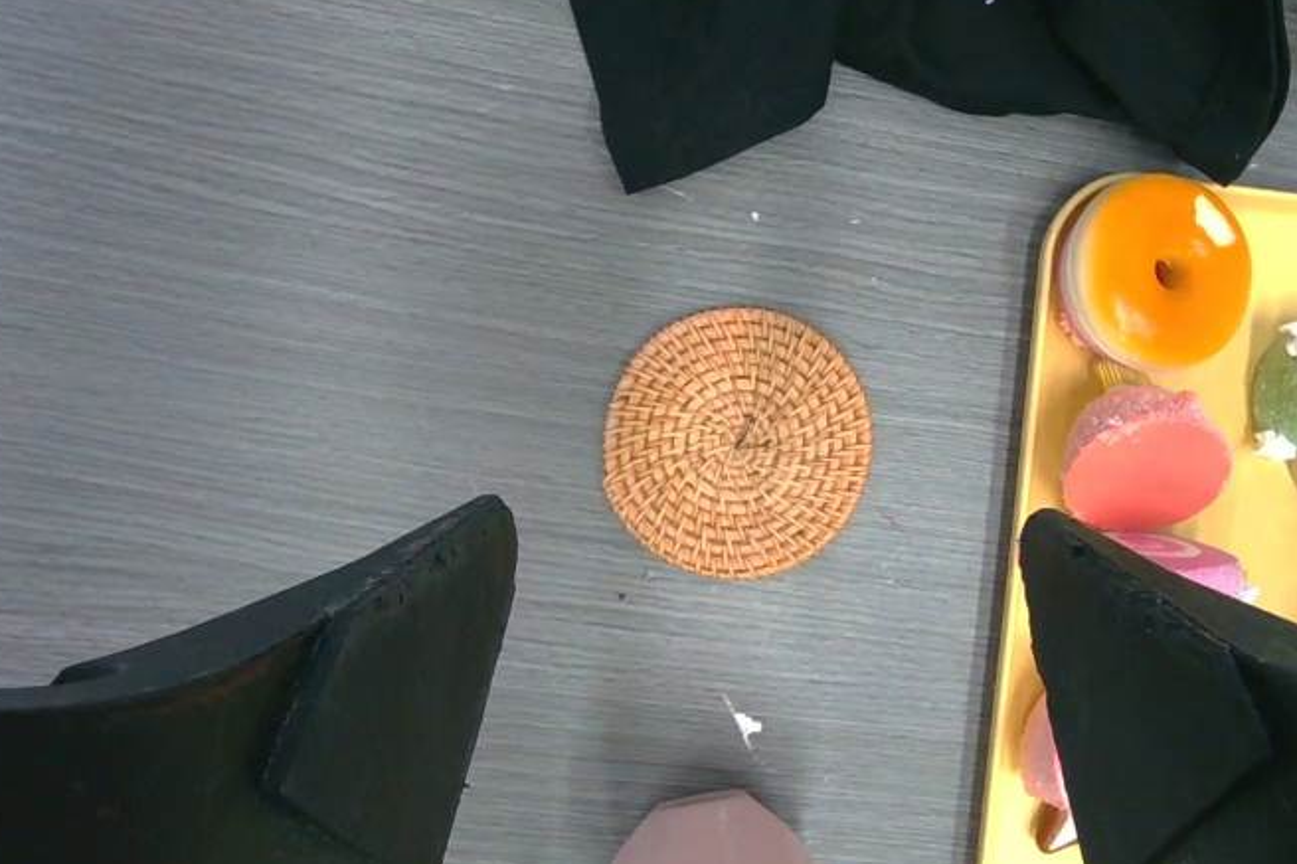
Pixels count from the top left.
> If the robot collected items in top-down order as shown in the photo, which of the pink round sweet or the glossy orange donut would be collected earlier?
the glossy orange donut
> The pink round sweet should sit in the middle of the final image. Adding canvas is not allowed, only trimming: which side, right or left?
left
